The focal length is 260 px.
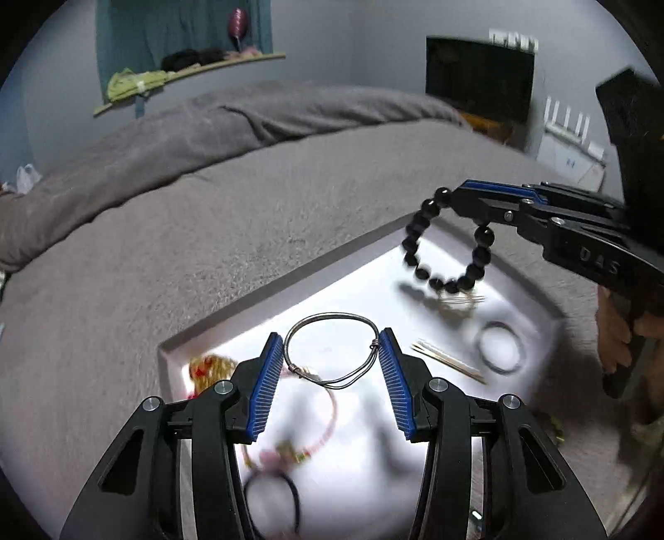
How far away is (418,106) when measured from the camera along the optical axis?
0.68 m

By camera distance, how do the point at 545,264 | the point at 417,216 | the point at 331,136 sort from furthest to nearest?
the point at 331,136, the point at 545,264, the point at 417,216

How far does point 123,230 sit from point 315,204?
1.196ft

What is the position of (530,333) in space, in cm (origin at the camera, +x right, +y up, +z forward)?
(18.5, -5.5, 18.0)

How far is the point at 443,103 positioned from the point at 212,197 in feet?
2.82

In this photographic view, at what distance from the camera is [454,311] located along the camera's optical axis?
20.7 cm

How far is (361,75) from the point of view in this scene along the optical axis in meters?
1.87

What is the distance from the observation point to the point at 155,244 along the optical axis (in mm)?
313

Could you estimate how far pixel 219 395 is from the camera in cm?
6.8

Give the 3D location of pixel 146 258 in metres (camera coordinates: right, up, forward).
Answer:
(-0.263, 0.023, 0.293)

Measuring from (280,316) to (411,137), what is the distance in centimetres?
56.7

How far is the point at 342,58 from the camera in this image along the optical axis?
1.80 m

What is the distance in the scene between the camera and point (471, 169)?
1.398 ft

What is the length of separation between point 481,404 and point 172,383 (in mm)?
201

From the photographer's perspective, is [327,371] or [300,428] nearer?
[300,428]

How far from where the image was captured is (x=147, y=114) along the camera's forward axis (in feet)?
4.15

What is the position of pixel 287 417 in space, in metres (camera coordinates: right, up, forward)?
(-0.032, -0.102, 0.160)

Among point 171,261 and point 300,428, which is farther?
point 171,261

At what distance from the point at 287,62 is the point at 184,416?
244.8 centimetres

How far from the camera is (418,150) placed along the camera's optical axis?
1.608ft

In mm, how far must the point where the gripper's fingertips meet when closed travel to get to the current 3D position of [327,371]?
66

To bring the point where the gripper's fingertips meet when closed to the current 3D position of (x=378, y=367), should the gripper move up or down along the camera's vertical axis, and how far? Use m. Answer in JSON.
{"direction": "down", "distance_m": 0.036}

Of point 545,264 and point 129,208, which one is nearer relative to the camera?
point 545,264

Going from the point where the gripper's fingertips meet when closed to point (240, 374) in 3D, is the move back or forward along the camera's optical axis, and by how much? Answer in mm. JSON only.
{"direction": "back", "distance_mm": 47}

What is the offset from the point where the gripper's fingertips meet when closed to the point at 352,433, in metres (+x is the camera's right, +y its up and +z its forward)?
(0.014, -0.073, 0.019)

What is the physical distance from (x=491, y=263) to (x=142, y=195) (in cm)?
65.1

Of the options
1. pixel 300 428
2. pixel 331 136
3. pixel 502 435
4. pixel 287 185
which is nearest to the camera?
pixel 502 435
